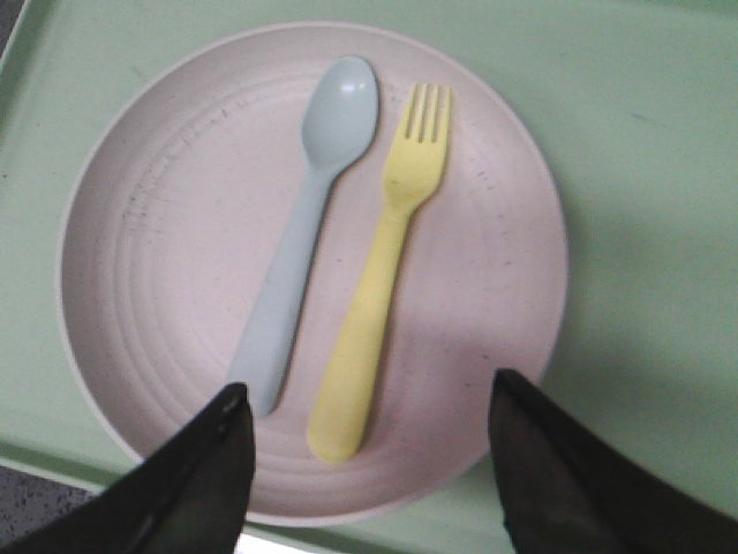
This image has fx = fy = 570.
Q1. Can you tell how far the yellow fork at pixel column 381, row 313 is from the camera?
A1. 23.1 cm.

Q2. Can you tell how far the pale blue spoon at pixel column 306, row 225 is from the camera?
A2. 24.4 cm.

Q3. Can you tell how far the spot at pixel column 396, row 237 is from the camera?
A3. 23.7 cm.

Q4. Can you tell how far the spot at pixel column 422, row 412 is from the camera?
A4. 22.7 cm.

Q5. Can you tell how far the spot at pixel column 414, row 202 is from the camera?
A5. 24.2 cm.

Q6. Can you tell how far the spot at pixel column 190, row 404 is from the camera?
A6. 22.6 cm.

